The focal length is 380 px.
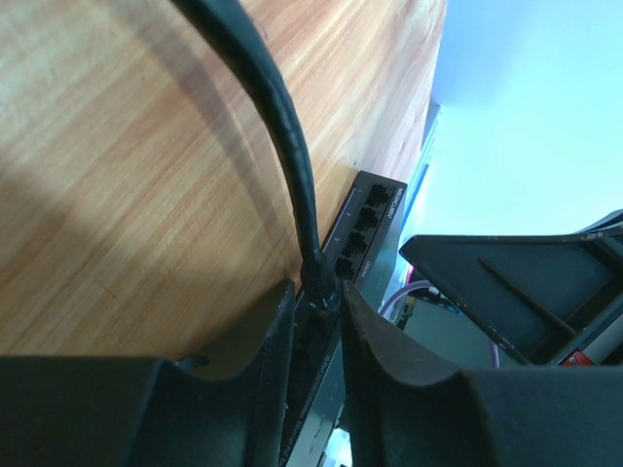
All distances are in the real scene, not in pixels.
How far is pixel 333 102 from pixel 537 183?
42.4 cm

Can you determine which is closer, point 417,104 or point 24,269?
point 24,269

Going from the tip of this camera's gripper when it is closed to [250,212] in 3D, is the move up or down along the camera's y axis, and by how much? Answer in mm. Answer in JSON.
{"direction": "up", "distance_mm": 27}

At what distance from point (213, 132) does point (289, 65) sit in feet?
0.11

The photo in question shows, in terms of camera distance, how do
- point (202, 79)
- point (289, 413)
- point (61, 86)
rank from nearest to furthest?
1. point (61, 86)
2. point (202, 79)
3. point (289, 413)

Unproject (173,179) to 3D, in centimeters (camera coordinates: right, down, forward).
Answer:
(-2.7, -1.1, 7.0)

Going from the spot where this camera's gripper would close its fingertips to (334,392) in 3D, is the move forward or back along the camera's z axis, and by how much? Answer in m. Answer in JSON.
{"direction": "forward", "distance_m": 0.019}

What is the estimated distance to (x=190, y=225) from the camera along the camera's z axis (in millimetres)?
80

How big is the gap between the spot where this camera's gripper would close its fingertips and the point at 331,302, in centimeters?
1.3

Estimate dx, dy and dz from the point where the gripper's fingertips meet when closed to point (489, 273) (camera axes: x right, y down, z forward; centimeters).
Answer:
(8.0, -0.3, 2.5)

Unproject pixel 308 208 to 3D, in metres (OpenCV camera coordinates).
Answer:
(-0.003, -0.008, 0.107)

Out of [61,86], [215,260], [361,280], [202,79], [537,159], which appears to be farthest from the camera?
[537,159]

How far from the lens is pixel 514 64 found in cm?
34.4

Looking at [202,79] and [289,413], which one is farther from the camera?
[289,413]

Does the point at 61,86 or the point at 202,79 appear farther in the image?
the point at 202,79

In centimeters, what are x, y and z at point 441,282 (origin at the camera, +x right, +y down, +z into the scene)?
(5.8, 2.2, 17.9)

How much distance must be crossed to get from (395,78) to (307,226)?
124 millimetres

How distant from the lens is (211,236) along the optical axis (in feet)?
0.29

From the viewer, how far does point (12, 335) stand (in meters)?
0.05

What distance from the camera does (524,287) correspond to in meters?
0.17

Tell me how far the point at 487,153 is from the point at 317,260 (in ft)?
1.29

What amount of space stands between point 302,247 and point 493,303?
3.97 inches

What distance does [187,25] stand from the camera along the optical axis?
0.06 metres

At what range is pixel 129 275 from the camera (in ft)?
0.22

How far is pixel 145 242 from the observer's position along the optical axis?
69 millimetres

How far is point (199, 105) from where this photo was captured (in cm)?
7.0

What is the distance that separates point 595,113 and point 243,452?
428 millimetres
